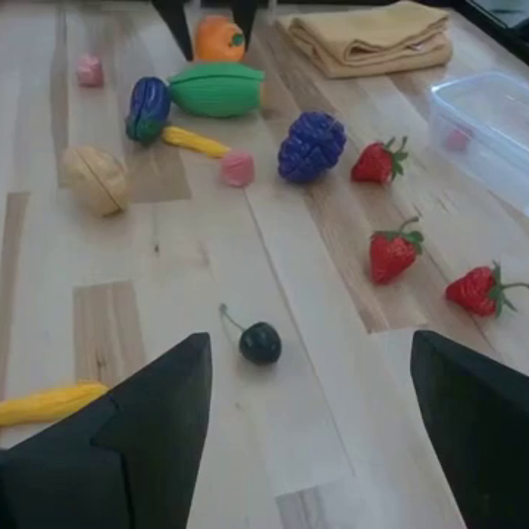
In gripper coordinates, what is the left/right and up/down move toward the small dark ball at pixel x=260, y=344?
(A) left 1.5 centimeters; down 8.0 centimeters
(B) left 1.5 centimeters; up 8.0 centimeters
A
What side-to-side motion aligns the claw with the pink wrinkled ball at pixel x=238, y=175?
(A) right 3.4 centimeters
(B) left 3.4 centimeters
B
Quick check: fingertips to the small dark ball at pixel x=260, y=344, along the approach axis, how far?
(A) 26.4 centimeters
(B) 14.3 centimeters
B
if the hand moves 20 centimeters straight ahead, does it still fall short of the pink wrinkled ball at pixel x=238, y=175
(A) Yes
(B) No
A
